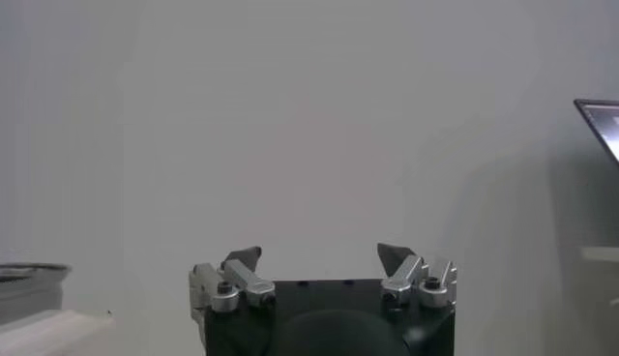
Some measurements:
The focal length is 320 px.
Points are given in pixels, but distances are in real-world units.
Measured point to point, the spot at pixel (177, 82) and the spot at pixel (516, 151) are 604 millimetres apart.
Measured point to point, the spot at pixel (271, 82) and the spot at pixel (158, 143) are 219 millimetres apart.
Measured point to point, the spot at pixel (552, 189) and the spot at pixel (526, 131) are 109 millimetres apart.
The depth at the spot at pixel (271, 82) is 555 millimetres.
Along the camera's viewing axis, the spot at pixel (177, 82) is 553 millimetres out.
